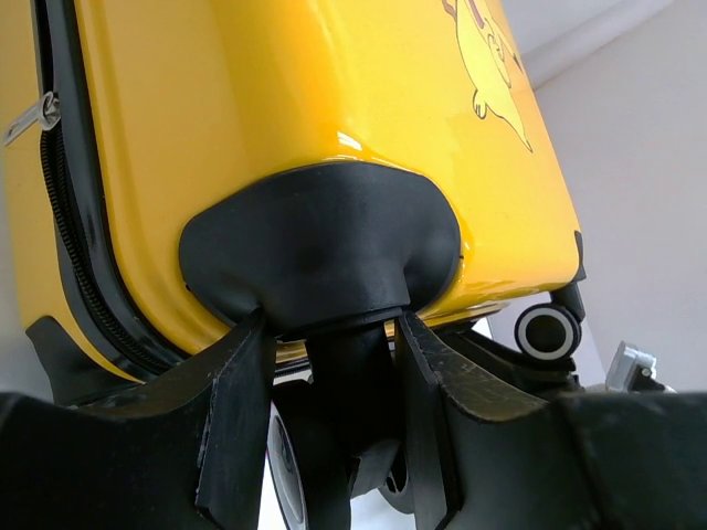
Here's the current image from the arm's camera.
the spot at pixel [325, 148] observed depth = 12.9 cm.
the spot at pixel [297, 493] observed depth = 12.7 cm.
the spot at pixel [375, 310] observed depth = 12.9 cm.
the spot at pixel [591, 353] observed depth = 74.8 cm.
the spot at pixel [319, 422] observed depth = 13.1 cm.
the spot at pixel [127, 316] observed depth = 14.8 cm.
